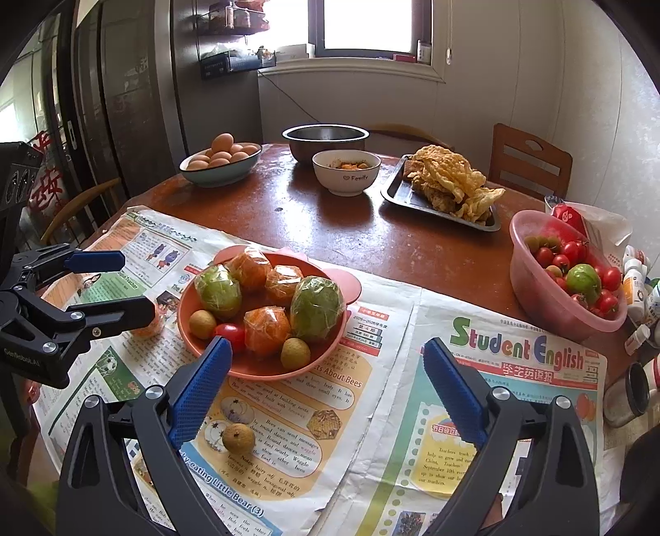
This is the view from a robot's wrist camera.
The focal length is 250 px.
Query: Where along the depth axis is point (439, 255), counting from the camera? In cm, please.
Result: 30.2 cm.
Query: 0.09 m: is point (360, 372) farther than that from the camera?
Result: Yes.
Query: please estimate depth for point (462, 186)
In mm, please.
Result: 348 mm.
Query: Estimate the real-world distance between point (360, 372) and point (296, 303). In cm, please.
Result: 7.7 cm.
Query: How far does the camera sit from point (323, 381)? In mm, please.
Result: 188 mm.
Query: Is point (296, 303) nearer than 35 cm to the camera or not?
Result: Yes.
